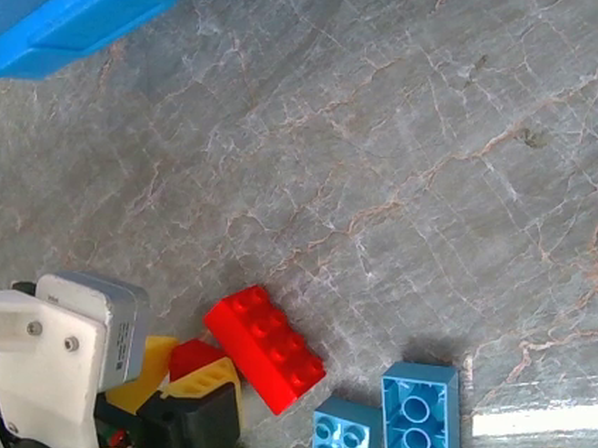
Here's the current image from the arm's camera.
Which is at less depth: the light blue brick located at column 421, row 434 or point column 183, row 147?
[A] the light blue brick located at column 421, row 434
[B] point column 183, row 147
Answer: A
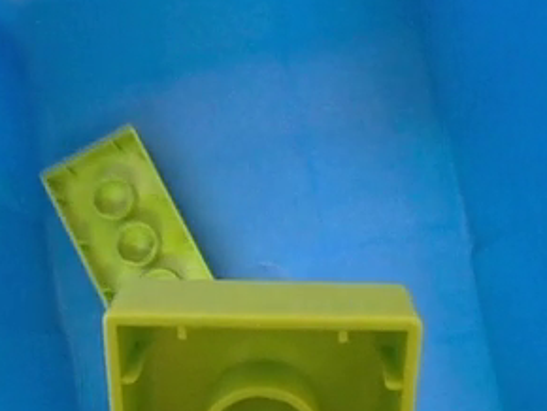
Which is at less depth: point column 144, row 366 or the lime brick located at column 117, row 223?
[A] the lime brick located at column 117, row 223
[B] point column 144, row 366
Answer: B
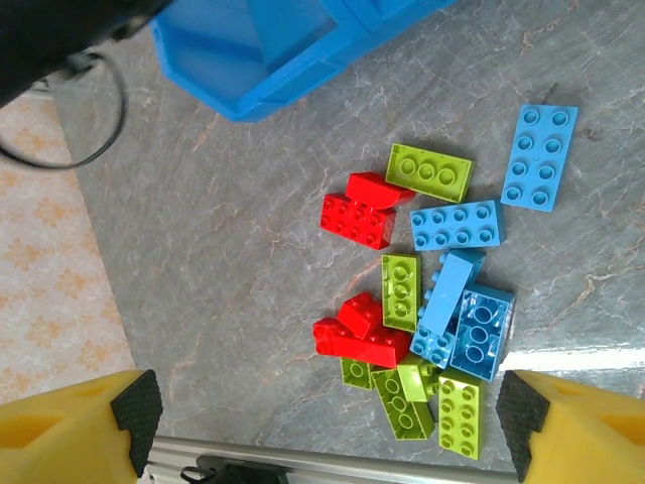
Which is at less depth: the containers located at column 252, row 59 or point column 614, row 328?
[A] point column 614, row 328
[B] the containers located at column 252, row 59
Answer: A
